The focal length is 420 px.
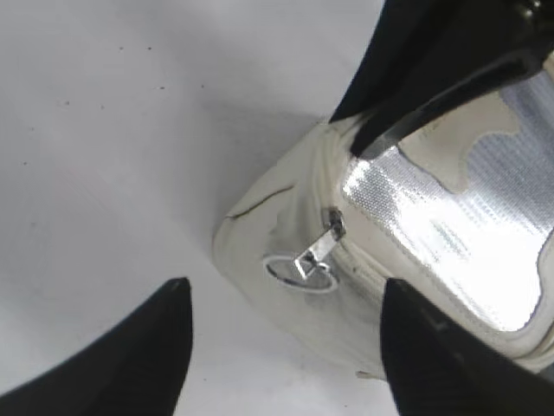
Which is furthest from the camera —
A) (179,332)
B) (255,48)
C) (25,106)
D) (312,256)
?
(255,48)

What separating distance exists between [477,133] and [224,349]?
18.8 centimetres

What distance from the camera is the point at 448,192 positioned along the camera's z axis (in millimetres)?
198

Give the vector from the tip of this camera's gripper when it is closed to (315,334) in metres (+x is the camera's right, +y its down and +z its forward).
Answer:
(0.018, 0.039, 0.108)

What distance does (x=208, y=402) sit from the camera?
0.249 meters

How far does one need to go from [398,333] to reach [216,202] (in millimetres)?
200

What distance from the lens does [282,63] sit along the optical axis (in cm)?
35.2

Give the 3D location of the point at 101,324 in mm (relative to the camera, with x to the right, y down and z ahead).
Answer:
(-97, 72, 237)

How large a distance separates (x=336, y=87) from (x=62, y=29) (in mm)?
212

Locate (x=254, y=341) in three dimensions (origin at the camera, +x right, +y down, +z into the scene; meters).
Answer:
(-0.015, 0.094, 0.271)

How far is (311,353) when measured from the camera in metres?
0.285

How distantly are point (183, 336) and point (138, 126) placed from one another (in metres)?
0.201

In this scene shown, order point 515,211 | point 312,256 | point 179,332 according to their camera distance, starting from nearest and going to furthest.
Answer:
1. point 179,332
2. point 312,256
3. point 515,211

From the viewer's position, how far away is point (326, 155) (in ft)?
0.548

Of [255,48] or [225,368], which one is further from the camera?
[255,48]

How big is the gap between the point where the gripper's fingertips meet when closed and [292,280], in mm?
75

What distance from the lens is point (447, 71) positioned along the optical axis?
0.474 feet

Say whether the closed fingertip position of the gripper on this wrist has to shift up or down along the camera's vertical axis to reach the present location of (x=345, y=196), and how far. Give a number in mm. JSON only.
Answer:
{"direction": "up", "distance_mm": 34}

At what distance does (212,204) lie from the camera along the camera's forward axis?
28.7cm

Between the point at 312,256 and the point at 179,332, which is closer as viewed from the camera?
the point at 179,332

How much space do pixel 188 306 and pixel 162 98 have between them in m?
0.212

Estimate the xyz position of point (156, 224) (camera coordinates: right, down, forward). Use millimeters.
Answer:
(-75, 19, 267)

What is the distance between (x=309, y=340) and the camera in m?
0.249

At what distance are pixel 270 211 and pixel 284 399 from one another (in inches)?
5.41

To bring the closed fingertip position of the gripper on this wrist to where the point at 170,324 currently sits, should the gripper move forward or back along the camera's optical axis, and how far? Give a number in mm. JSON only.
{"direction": "back", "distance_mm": 22}

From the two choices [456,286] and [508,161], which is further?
[508,161]

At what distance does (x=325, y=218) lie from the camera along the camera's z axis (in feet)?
0.526
